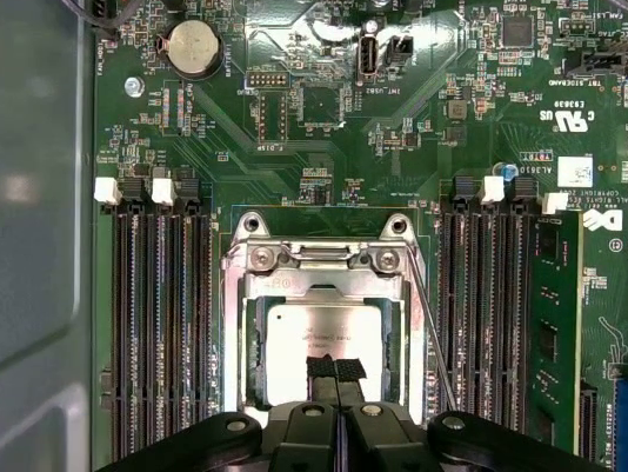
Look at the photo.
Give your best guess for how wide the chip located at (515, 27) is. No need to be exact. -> The chip located at (515, 27) is approximately 1 cm in width.
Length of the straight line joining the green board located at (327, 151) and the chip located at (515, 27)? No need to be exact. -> The segment joining the green board located at (327, 151) and the chip located at (515, 27) has a length of 9 cm.
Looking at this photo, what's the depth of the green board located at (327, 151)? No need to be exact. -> The green board located at (327, 151) lies at roughly 18 cm from the camera.
